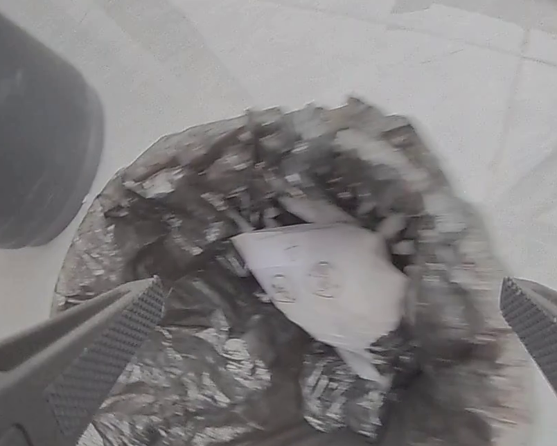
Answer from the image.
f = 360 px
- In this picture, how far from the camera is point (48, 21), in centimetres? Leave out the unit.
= 68.4
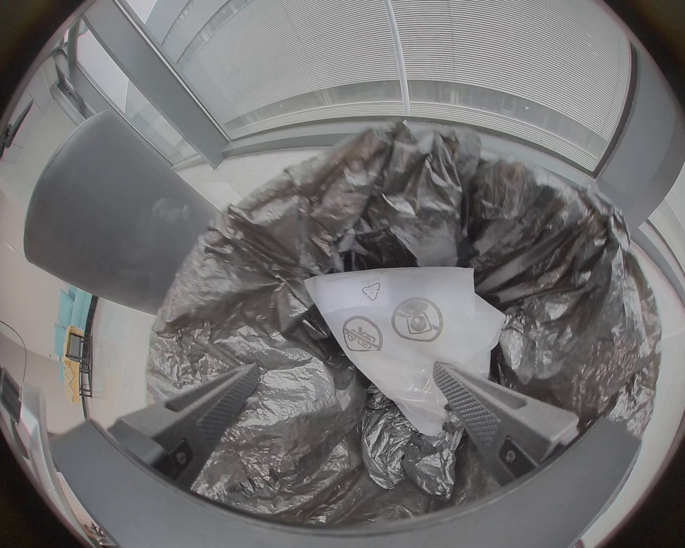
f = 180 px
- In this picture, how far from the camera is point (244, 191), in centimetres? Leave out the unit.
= 54.7
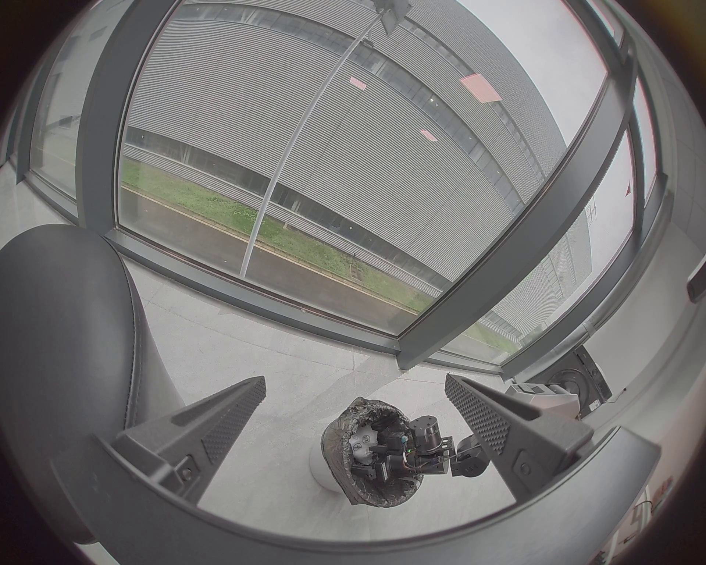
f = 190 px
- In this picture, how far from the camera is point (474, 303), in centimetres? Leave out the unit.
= 63.9
